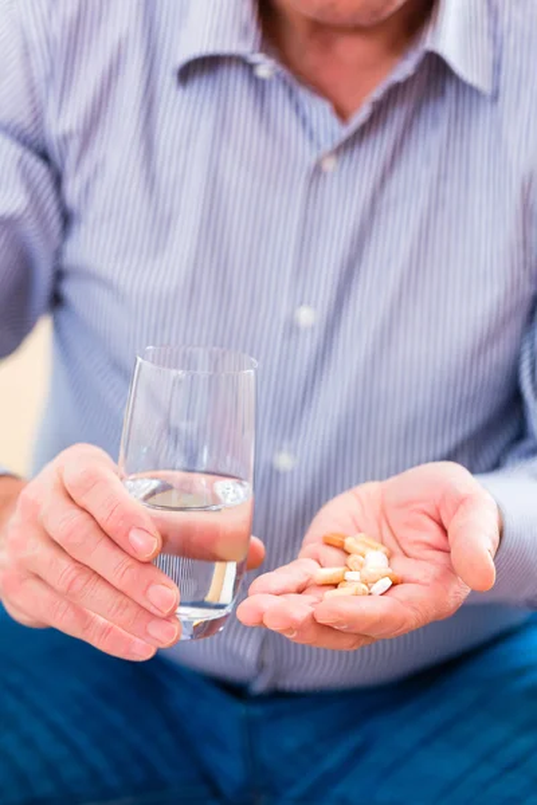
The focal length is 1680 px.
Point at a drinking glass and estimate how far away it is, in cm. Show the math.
Position in the image: (195, 472)
Opposite edges: (184, 346), (206, 636)
Apparent span = sqrt((206 - 184)^2 + (636 - 346)^2) = 291 px
Physical span: about 14.0 cm
Depth = focal length * physical span / apparent span = 1680 * 14.0 / 291 = 80.8 cm
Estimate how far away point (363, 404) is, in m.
1.04
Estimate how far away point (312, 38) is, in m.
1.05
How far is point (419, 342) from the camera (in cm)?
103.3
